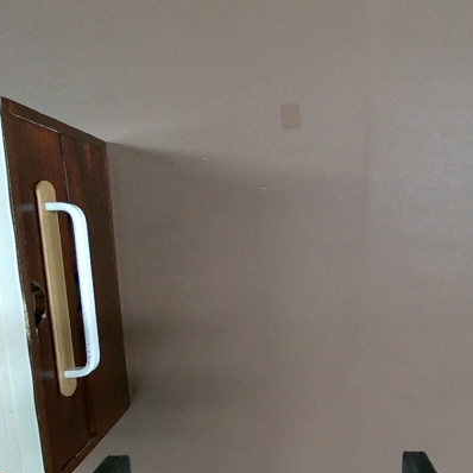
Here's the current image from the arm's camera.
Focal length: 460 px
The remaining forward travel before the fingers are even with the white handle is 282mm.
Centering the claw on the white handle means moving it 193mm left and 79mm up.
